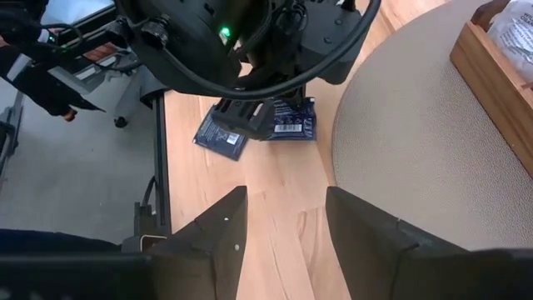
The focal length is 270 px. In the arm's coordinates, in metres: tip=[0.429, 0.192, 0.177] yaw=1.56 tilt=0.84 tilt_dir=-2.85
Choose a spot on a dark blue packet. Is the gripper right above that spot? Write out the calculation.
Dark blue packet: pixel (221, 141)
Going straight down, the gripper lands at: (333, 243)
Gap right in the picture ≈ -0.128 m
Gap up in the picture ≈ 0.129 m
Picture right, in the arm's axes = (cos(yaw), sin(yaw)) = (cos(1.56), sin(1.56)) = (0.011, 1.000)
Picture up, in the arm's axes = (-sin(yaw), cos(yaw)) = (-1.000, 0.011)
Move = gap right * picture right + gap up * picture up = -0.128 * (0.011, 1.000) + 0.129 * (-1.000, 0.011) = (-0.130, -0.127) m
New position = tip + move = (0.429, 0.192) + (-0.130, -0.127) = (0.299, 0.065) m
Distance to move = sqrt((-0.130)^2 + (-0.127)^2) = 0.182 m
Lined up (within 0.02 m)? 0.182 >= 0.02, so no
